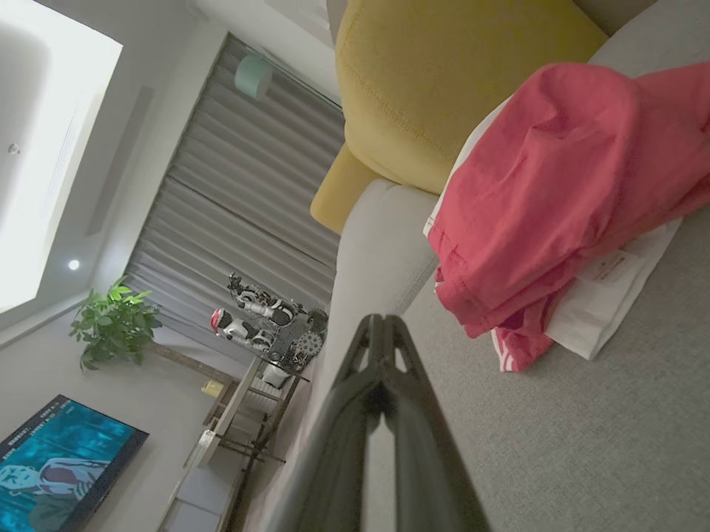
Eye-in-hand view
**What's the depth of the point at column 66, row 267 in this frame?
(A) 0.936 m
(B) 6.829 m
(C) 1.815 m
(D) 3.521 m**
(D) 3.521 m

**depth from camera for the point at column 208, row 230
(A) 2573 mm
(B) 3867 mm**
(B) 3867 mm

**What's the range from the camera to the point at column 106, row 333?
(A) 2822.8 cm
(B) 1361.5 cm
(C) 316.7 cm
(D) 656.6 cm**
(C) 316.7 cm

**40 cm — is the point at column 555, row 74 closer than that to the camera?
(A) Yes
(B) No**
(A) Yes

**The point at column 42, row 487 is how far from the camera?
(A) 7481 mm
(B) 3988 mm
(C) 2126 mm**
(C) 2126 mm

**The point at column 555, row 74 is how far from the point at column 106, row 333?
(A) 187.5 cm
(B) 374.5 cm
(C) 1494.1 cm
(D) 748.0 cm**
(B) 374.5 cm

